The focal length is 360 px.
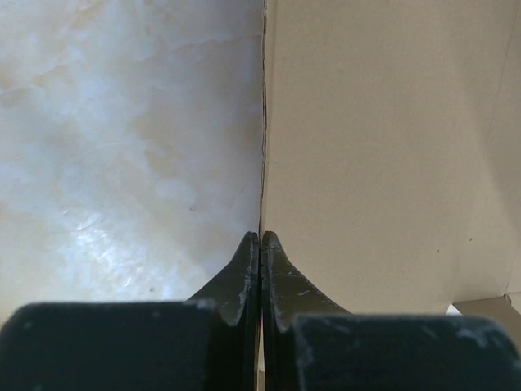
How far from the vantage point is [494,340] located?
0.103 feet

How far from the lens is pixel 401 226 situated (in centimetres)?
26.2

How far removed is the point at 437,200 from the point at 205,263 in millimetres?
175

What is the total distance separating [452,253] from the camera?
11.00 inches

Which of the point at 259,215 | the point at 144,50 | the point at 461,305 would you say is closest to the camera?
the point at 144,50

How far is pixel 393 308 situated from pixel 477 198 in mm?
107

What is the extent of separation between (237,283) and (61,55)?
0.558 feet

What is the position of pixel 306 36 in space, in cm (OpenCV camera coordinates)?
(2.7, -9.2, 20.5)

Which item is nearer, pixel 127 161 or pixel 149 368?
pixel 149 368

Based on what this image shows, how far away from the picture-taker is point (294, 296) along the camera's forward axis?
0.269 ft

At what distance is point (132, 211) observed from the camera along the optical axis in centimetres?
22.1

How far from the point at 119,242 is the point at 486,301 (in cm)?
29.8

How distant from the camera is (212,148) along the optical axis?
220mm

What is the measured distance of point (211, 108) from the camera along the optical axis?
0.697 feet

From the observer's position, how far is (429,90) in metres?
0.234

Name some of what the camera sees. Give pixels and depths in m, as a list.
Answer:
- paper box (400, 146): 0.242 m

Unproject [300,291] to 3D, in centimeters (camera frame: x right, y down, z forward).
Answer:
(1.0, 2.3, 8.6)

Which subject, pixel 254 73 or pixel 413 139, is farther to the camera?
pixel 413 139
